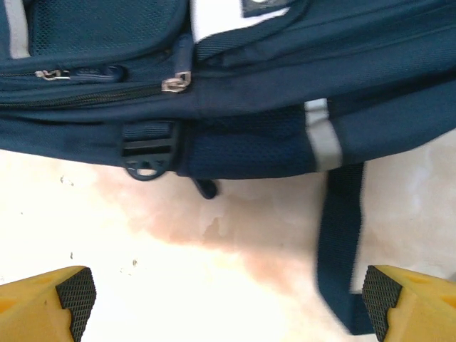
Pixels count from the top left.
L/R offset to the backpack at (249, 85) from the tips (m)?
0.012 meters to the right or so.

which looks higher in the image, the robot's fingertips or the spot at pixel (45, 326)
In the image, the robot's fingertips appear higher than the spot at pixel (45, 326).

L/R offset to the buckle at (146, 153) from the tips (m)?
0.048 meters to the left or so.

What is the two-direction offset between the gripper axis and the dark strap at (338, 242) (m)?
Move the gripper 0.068 meters to the right and 0.040 meters down.

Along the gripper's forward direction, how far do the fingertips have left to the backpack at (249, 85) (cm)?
9.0 centimeters more.

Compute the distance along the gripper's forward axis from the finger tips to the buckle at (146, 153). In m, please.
About 0.085 meters, forward only.

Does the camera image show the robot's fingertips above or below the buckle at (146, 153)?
The robot's fingertips appear below the buckle at (146, 153) in the camera image.

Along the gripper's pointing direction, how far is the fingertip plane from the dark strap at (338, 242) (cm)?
Looks like 6.7 centimeters.

